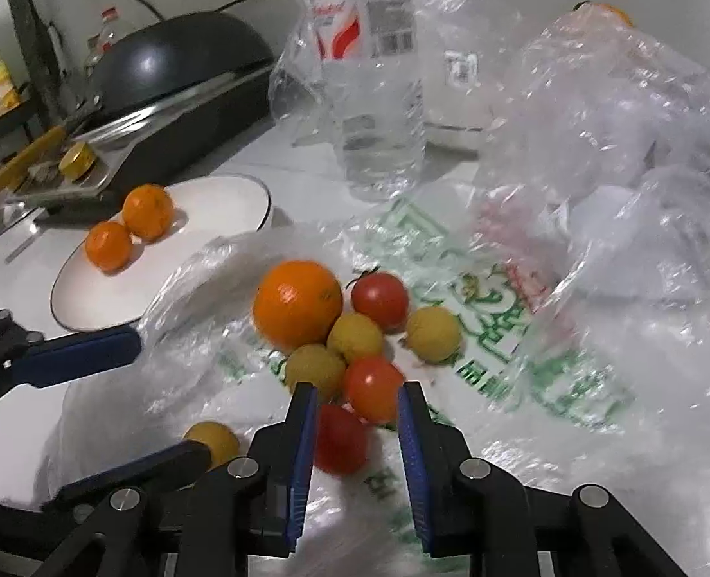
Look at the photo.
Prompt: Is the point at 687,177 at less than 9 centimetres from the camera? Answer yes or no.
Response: no

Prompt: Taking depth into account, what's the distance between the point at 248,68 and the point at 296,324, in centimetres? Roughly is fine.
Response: Estimated: 43 centimetres.

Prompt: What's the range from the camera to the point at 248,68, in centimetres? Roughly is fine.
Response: Its depth is about 45 centimetres.

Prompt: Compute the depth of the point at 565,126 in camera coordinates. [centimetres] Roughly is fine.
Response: The depth is 16 centimetres.

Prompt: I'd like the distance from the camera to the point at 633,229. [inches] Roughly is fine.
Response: The depth is 5 inches.

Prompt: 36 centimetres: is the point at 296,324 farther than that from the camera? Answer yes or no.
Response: no

